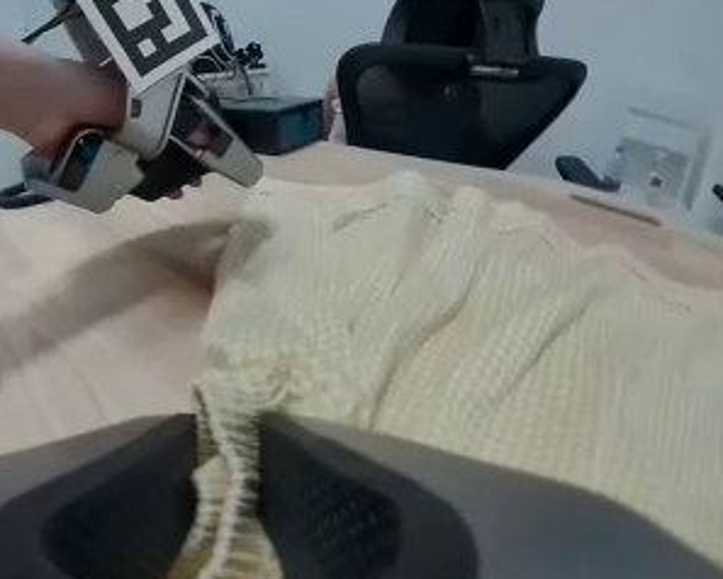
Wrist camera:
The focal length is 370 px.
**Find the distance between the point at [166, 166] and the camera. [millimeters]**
Close to 225 millimeters.

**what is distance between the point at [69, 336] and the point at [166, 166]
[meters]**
About 0.138 meters apart.

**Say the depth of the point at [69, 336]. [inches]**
Depth: 7.0 inches.

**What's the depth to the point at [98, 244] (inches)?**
Approximately 10.4 inches.

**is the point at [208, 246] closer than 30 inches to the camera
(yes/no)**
Yes

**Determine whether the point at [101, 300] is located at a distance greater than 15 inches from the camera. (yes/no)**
No

